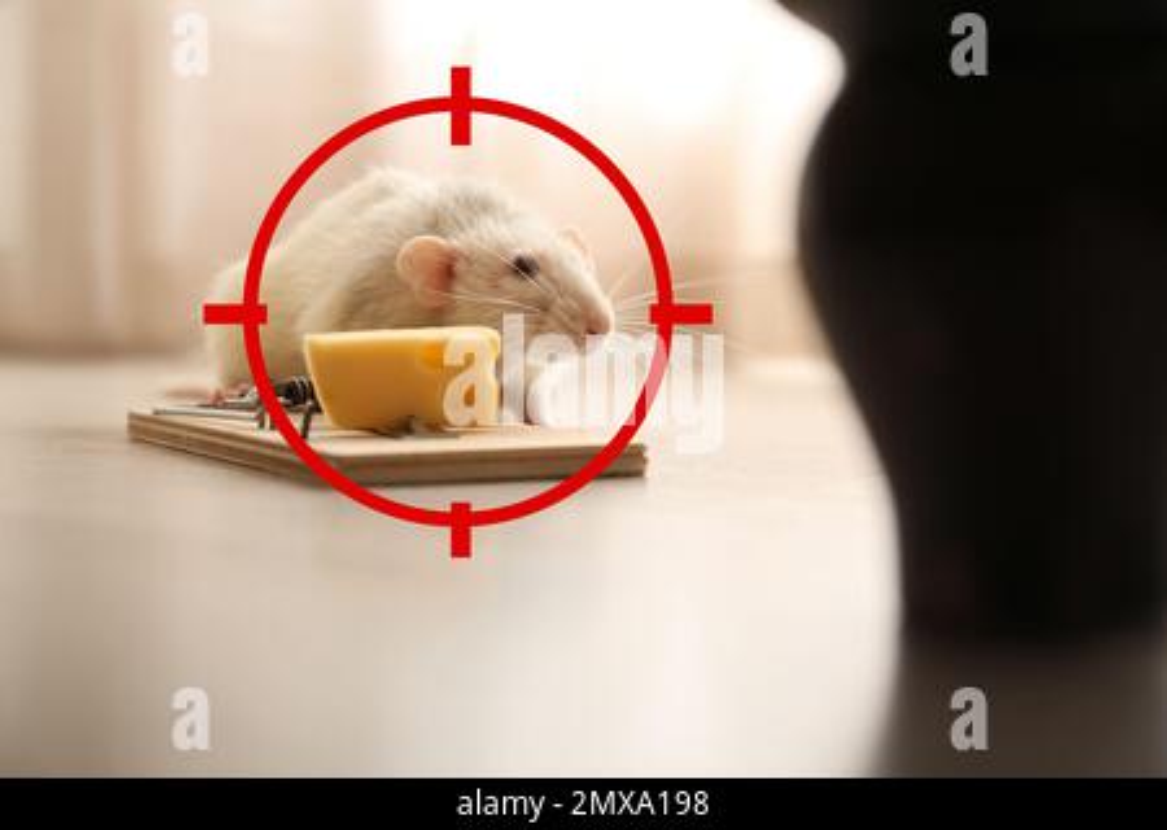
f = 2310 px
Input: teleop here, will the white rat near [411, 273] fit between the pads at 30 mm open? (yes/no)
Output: No
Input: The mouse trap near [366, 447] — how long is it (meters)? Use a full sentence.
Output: Measured along its longest side, the mouse trap near [366, 447] is about 0.169 m.
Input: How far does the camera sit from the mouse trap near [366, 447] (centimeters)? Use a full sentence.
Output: The camera is separated from the mouse trap near [366, 447] by 73.3 cm.
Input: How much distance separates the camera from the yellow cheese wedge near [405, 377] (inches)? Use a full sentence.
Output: The yellow cheese wedge near [405, 377] has a depth from the camera of 30.3 in.
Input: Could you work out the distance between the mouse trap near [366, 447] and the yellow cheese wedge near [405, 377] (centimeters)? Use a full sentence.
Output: The yellow cheese wedge near [405, 377] lies at a distance from the mouse trap near [366, 447] of about 4.4 cm.
